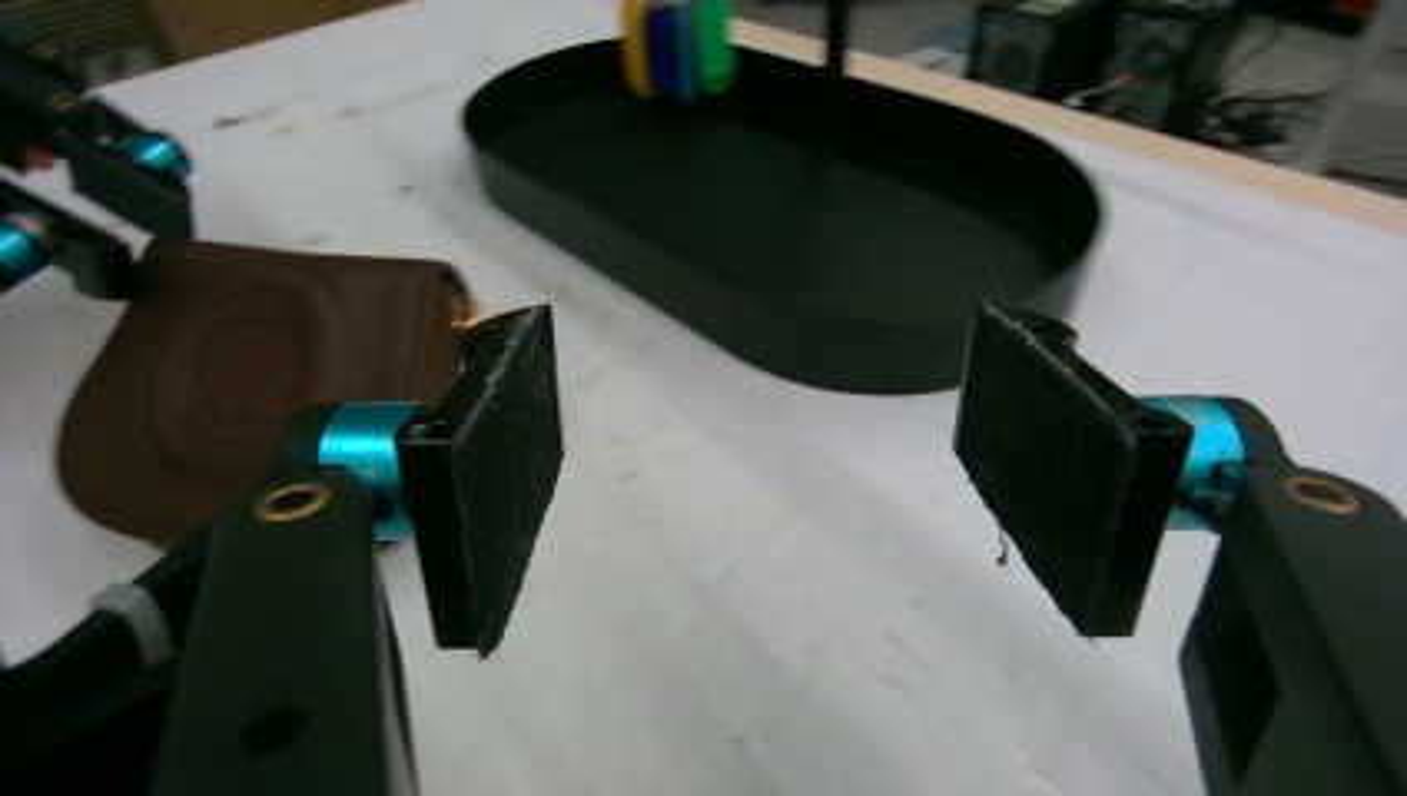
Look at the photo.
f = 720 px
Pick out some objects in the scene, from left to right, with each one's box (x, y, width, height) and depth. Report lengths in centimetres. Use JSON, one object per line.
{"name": "brown leather pouch", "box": [60, 239, 411, 308], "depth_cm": 18.3}
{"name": "black oval tray", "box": [465, 40, 637, 355], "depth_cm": 29.5}
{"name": "colorful plastic clip", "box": [647, 0, 33, 100], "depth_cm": 35.6}
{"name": "colorful plastic clip", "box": [674, 0, 26, 103], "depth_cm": 36.4}
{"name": "black computer tower", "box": [1088, 0, 153, 136], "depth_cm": 132.1}

